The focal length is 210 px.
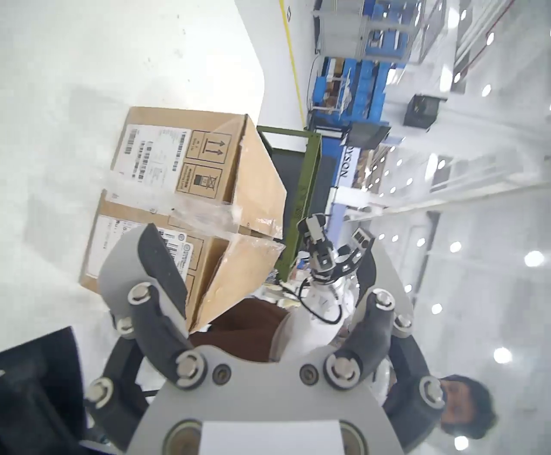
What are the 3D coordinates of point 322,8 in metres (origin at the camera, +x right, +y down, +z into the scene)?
(0.832, -3.387, 2.905)

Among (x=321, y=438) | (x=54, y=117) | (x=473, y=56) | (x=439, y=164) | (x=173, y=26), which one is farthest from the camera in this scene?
(x=439, y=164)

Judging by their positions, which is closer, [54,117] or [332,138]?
[54,117]

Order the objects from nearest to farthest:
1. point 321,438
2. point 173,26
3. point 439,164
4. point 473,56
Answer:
point 321,438, point 173,26, point 473,56, point 439,164

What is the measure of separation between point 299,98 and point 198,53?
3912 millimetres

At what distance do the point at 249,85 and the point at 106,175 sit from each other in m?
0.45

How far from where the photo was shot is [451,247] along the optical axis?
451.1 cm

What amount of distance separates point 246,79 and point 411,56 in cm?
510.4

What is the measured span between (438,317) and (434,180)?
332.1cm

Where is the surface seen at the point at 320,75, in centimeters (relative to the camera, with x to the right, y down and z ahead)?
(114.6, -341.9, 442.1)

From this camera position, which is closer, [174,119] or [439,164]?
[174,119]

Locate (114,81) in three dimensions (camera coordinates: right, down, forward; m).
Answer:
(-0.181, -0.175, 0.227)

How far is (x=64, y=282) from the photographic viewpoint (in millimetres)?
227

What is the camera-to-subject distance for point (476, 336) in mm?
3529

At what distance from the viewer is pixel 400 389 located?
0.07 m

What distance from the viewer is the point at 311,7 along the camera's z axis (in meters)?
2.86

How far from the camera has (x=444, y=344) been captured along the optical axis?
4.01 m

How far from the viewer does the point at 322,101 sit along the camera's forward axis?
14.503ft

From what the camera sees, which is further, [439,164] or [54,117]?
[439,164]

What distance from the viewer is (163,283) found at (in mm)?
85

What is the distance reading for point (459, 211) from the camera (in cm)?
458.9

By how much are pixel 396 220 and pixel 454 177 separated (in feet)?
6.18

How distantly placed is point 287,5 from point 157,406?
10.846ft
